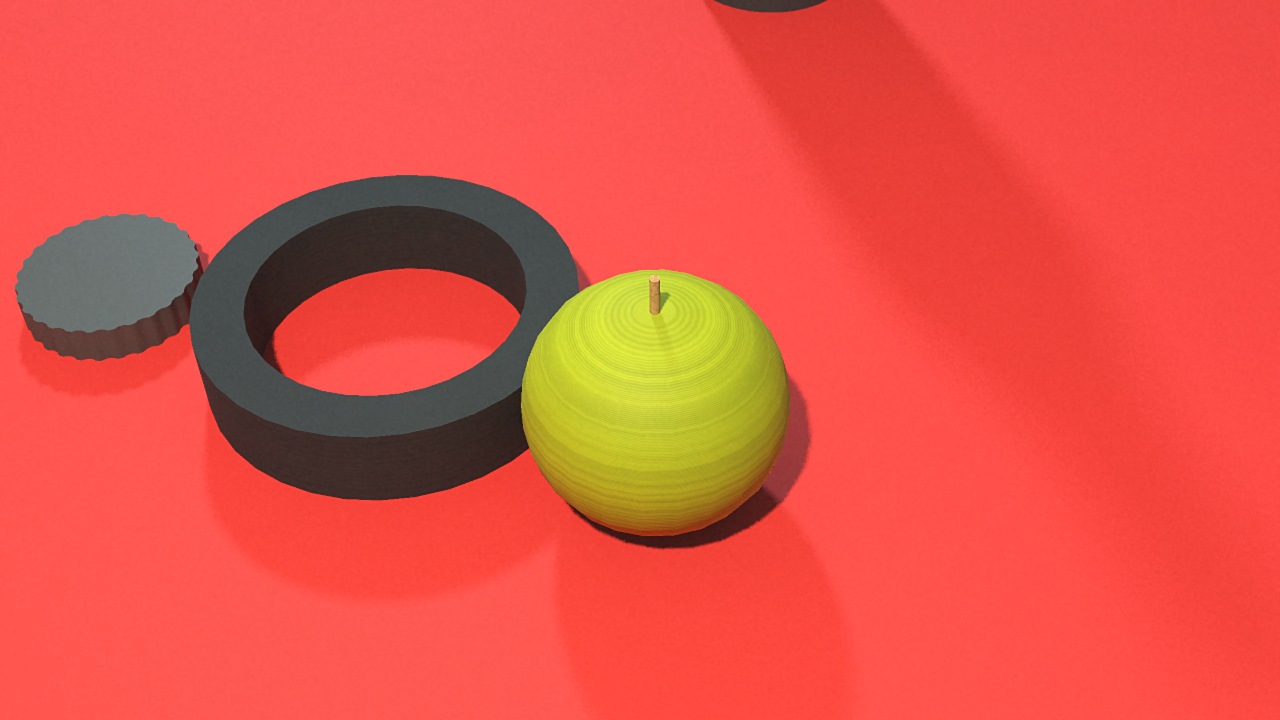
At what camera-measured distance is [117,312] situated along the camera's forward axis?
442 millimetres

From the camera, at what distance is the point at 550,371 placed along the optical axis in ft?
1.208

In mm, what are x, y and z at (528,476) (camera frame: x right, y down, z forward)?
(-29, 30, 412)

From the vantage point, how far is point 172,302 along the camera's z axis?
0.446 m

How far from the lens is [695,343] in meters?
0.361

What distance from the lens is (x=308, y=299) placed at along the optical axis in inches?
18.17

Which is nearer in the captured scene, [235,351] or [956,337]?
[235,351]

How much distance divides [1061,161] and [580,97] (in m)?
0.159

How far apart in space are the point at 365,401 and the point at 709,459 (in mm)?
94

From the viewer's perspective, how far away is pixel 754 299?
1.506 ft

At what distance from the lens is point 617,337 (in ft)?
1.190

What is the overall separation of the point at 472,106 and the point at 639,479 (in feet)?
0.689

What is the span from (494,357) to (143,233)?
0.128 m

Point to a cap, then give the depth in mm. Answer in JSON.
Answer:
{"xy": [109, 286], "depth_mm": 450}

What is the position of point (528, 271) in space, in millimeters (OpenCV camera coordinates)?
(-31, -24, 433)

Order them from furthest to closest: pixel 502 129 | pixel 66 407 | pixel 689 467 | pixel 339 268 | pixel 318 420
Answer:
pixel 502 129, pixel 339 268, pixel 66 407, pixel 318 420, pixel 689 467

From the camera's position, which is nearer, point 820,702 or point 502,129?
point 820,702

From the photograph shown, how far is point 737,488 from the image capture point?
0.370m
